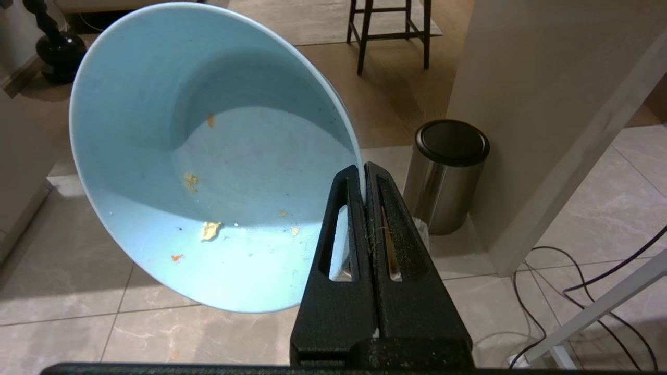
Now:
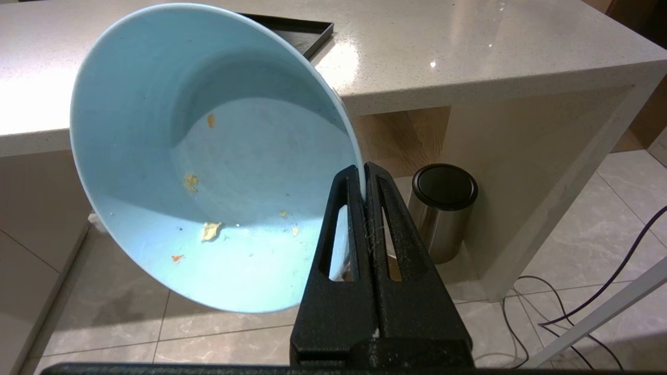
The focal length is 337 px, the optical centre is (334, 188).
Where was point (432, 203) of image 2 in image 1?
[439, 158]
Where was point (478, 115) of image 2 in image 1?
[491, 61]
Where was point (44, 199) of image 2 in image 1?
out of view
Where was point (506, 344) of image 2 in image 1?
[518, 322]
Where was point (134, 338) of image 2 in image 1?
[89, 309]
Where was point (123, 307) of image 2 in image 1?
[81, 275]
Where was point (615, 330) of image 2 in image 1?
[641, 309]
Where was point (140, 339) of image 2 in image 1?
[97, 310]
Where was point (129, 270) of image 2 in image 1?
[91, 236]
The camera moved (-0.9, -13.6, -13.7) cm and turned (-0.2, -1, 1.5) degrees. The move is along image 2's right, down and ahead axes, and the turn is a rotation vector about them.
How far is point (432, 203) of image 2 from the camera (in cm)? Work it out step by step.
In image 1: (439, 158)
Lens distortion: small
Without the rotation = (439, 158) rotated by (0.2, 1, -1.5) degrees = (445, 154)
Shift in y = 154 - 203 = -49 px
Pixels from centre = 154 - 188 = -34 px
Depth = (focal length · move down - pixels from centre · move ahead) / shift = (337 · (-13.6) - (-34) · (-13.7)) / (-49) = (-4583.2 - 465.8) / (-49) = -5049 / (-49) = 103.0 cm
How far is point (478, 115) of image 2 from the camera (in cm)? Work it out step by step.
In image 1: (491, 61)
Lens distortion: small
Without the rotation = (491, 61) rotated by (0.2, 1, -1.5) degrees = (495, 54)
Shift in y = 54 - 115 = -61 px
Pixels from centre = 54 - 188 = -134 px
Depth = (focal length · move down - pixels from centre · move ahead) / shift = (337 · (-13.6) - (-134) · (-13.7)) / (-61) = (-4583.2 - 1835.8) / (-61) = -6419 / (-61) = 105.2 cm
